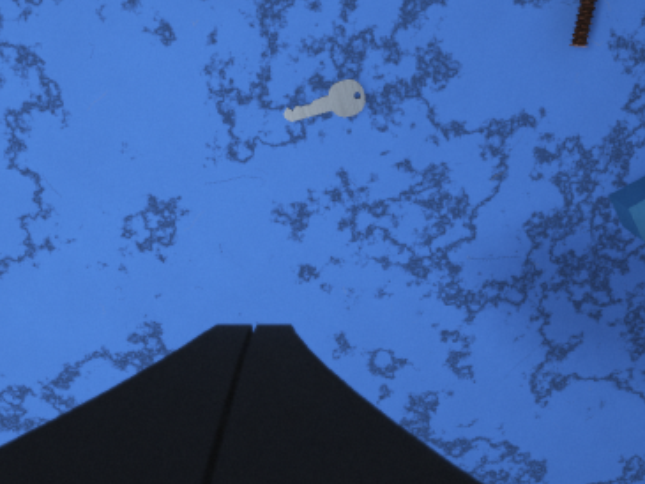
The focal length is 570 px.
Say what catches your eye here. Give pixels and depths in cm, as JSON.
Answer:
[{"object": "key", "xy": [333, 101], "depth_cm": 32.3}]

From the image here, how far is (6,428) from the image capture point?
0.416 meters

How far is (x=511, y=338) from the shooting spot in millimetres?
389

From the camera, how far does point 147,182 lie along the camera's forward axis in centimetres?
34.5

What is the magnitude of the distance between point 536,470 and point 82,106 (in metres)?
0.406

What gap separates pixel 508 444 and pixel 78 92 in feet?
1.239

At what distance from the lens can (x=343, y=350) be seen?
0.392m

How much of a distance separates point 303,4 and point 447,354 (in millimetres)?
245

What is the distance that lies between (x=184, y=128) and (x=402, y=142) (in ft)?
0.424

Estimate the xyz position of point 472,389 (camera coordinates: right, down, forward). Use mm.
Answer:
(106, 104, 405)

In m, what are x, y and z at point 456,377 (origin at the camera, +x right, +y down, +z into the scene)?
(0.094, 0.094, 0.401)

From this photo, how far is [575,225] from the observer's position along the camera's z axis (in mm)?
358

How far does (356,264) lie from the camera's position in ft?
1.203

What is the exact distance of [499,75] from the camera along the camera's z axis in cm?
32.2

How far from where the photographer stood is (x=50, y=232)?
35.7 cm

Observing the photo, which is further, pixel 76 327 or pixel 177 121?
pixel 76 327
